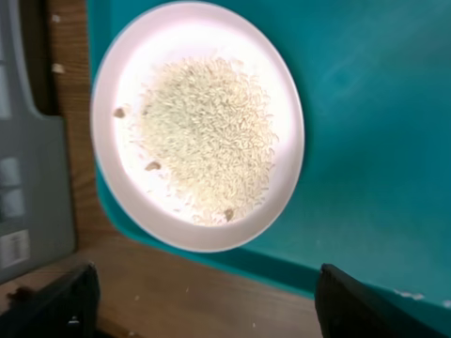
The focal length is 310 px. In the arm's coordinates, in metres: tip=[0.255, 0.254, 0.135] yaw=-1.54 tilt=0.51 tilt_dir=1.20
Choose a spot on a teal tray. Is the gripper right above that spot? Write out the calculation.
Teal tray: pixel (395, 215)
Where the gripper would land: (292, 182)
Gap right in the image ≈ 0.063 m
Gap up in the image ≈ -0.017 m
Image right, in the arm's axes = (cos(yaw), sin(yaw)) = (cos(-1.54), sin(-1.54)) = (0.031, -1.000)
Image up, in the arm's axes = (-sin(yaw), cos(yaw)) = (1.000, 0.031)
Move = gap right · image right + gap up · image up = 0.063 · (0.031, -1.000) + (-0.017) · (1.000, 0.031) = (-0.015, -0.064) m
Target = tip + move = (0.255, 0.254) + (-0.015, -0.064) = (0.240, 0.190) m
Distance to move = √((-0.015)² + (-0.064)²) = 0.066 m
Lined up (within 0.02 m)? 0.066 ≥ 0.02, so no
